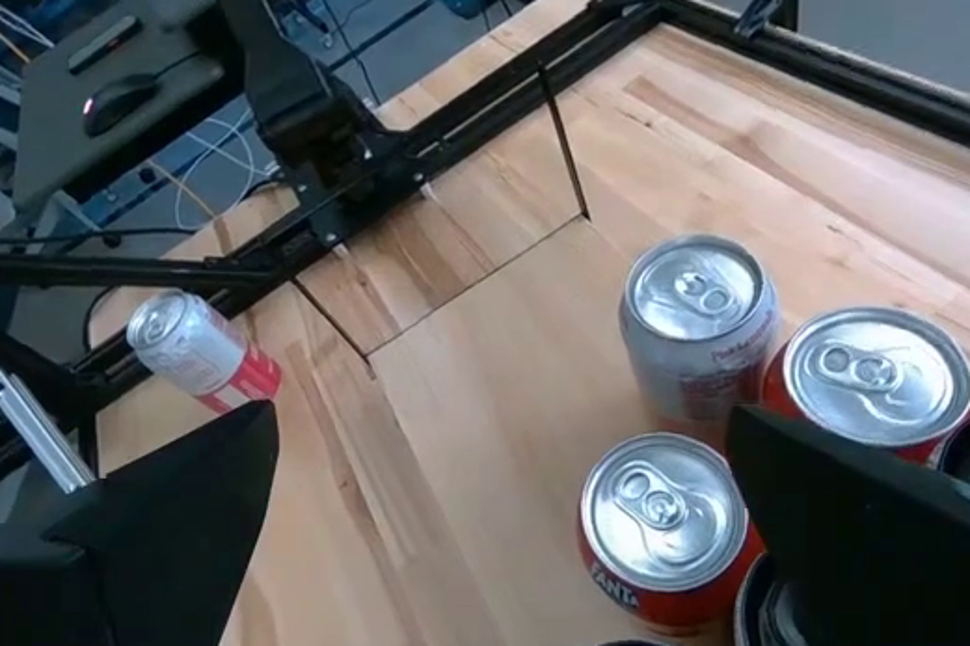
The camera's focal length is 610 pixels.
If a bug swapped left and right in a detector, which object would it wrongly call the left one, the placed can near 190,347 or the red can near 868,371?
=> the red can
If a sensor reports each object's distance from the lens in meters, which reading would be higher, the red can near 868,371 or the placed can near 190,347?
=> the placed can
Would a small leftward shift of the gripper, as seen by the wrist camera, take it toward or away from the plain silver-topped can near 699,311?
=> away from
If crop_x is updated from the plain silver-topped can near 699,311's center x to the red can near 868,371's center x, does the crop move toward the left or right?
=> right
